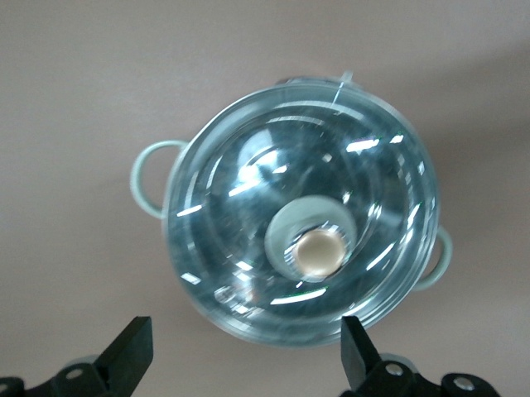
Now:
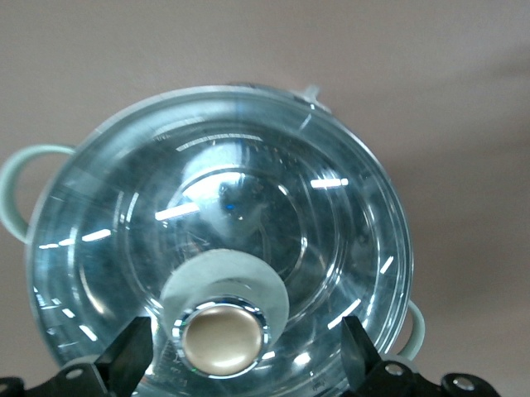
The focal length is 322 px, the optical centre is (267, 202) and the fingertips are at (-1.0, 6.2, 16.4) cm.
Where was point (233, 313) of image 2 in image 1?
[323, 236]
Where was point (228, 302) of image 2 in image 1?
[319, 227]
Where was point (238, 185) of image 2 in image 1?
[293, 157]
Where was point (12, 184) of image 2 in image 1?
[141, 176]
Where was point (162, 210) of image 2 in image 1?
[243, 181]
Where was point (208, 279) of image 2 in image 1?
[300, 217]
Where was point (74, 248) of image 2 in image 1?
[189, 217]
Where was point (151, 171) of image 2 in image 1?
[232, 154]
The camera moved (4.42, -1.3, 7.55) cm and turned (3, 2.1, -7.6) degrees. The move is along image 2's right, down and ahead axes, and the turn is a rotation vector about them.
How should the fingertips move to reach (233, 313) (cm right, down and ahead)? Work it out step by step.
Match in image 1: (323, 236)
Lens distortion: small
With the camera's turn undone = (323, 236) rotated by (-3, -2.1, 7.6) degrees = (305, 259)
Shift in x = 305 − 233 = 72 px
Pixels from centre = 305 − 267 = 38 px
Depth = (focal length × move right − pixels from centre × move ahead) ÷ shift = (322 × 4.42 − 38 × 7.55) ÷ 72 = (1423.24 − 286.9) ÷ 72 = 1136.34 ÷ 72 = 15.8 cm
Right of the camera = (x − centre x) × depth ÷ focal length = (233 − 267) × 15.8 ÷ 322 = -1.7 cm
Down from the camera = (y − centre y) × depth ÷ focal length = (313 − 202) × 15.8 ÷ 322 = 5.4 cm
Offset = (right, down, depth) − fingertips = (-1.7, 5.4, 15.8) − (-1.0, 6.2, 16.4) = (-0.7, -0.8, -0.6) cm
Would closing now pinch that exact spot? yes
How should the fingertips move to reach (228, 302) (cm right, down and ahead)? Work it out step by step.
Match in image 1: (319, 227)
Lens distortion: small
With the camera's turn undone = (319, 227) rotated by (-3, -2.1, 7.6) degrees = (302, 250)
Shift in x = 302 − 228 = 74 px
Pixels from centre = 302 − 267 = 35 px
Depth = (focal length × move right − pixels from centre × move ahead) ÷ shift = (322 × 4.42 − 35 × 7.55) ÷ 74 = (1423.24 − 264.25) ÷ 74 = 1158.99 ÷ 74 = 15.7 cm
Right of the camera = (x − centre x) × depth ÷ focal length = (228 − 267) × 15.7 ÷ 322 = -1.9 cm
Down from the camera = (y − centre y) × depth ÷ focal length = (302 − 202) × 15.7 ÷ 322 = 4.9 cm
Offset = (right, down, depth) − fingertips = (-1.9, 4.9, 15.7) − (-1.0, 6.2, 16.4) = (-0.9, -1.3, -0.7) cm
Would closing now pinch that exact spot? maybe
